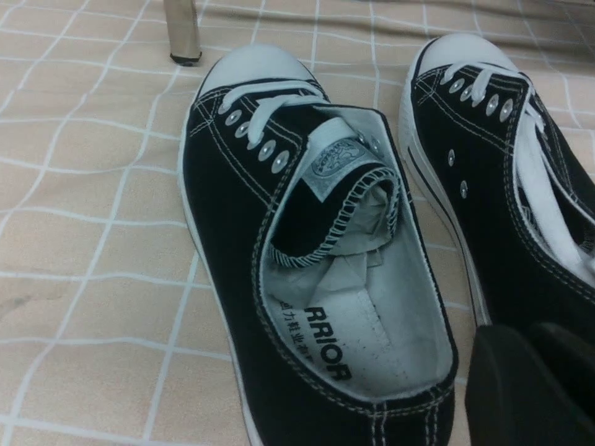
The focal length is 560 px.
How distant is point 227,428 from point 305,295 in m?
0.060

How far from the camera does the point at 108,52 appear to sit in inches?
16.42

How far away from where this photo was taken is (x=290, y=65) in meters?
0.316

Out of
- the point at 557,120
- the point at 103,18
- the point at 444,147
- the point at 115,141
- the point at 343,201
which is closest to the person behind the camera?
the point at 343,201

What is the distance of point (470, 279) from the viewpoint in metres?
0.269

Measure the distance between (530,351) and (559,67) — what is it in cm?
41.7

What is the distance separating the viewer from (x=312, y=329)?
0.229m

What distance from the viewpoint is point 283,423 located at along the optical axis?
0.171 m

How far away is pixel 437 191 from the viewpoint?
0.302 meters

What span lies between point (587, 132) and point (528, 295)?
230 millimetres

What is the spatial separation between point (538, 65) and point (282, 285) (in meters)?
0.342

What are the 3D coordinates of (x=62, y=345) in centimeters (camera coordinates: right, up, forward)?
(-9.9, -5.2, 23.7)

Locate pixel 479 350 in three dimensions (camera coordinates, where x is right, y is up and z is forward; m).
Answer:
(0.038, -0.027, 0.116)

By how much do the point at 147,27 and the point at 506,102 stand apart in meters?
0.311

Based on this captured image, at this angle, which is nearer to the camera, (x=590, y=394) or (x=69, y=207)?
(x=590, y=394)

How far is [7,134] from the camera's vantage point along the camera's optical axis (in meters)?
0.337

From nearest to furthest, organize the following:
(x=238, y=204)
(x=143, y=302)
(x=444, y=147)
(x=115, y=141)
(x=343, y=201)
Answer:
(x=343, y=201) → (x=238, y=204) → (x=143, y=302) → (x=444, y=147) → (x=115, y=141)

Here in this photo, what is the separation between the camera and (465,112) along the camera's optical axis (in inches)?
10.83

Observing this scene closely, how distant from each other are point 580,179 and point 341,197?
133mm

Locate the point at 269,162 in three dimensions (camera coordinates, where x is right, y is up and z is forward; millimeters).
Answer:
(-11, 23, 218)

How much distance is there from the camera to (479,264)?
245 millimetres

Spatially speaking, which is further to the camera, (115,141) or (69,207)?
(115,141)

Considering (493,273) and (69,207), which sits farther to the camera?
(69,207)
